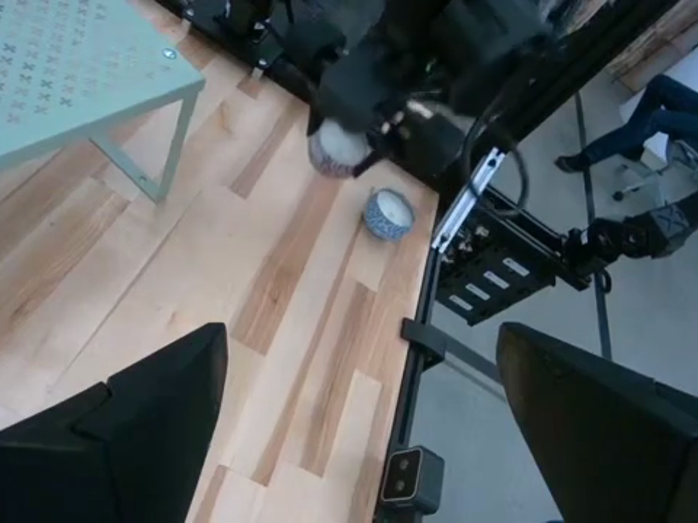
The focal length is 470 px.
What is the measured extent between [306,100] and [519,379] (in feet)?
2.38

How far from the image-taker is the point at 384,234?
24.87 inches

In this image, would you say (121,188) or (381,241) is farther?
(381,241)

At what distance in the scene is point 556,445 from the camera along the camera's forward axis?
87 millimetres

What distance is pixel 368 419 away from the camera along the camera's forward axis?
50.8cm

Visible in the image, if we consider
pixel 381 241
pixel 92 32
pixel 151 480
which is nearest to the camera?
pixel 151 480

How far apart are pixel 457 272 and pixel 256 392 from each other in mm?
457

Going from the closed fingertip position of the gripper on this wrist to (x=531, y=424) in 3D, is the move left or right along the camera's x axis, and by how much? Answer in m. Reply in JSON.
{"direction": "right", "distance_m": 0.032}

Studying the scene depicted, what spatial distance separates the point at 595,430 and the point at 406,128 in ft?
1.15

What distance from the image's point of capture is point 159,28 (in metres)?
0.65

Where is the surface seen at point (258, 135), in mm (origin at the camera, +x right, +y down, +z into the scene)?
(-130, -178, 664)

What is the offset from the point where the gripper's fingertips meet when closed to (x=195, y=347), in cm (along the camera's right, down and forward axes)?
(-3.4, -0.4, -2.1)

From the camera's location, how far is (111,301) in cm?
42.7

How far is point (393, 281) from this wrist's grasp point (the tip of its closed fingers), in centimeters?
55.6

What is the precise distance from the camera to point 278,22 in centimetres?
65.6

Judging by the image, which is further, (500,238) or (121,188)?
(500,238)

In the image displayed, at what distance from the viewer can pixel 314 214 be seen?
0.64 meters

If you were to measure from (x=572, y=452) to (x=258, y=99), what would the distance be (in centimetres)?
70.1

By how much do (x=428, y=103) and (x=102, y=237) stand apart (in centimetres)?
33.5

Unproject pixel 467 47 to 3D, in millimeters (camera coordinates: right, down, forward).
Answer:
(85, -155, 345)

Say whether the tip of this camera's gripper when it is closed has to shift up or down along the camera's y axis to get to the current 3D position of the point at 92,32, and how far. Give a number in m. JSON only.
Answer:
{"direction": "up", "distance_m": 0.188}

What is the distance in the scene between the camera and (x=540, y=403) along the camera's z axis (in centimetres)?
9.2

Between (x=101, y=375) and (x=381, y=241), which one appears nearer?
(x=101, y=375)

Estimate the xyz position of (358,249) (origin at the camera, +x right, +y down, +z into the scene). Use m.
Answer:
(0.012, -0.017, 0.661)

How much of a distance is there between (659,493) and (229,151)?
0.62m

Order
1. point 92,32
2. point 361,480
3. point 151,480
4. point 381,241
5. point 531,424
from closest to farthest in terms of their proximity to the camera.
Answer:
point 151,480 → point 531,424 → point 92,32 → point 361,480 → point 381,241

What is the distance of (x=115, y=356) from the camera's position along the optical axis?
39.9cm
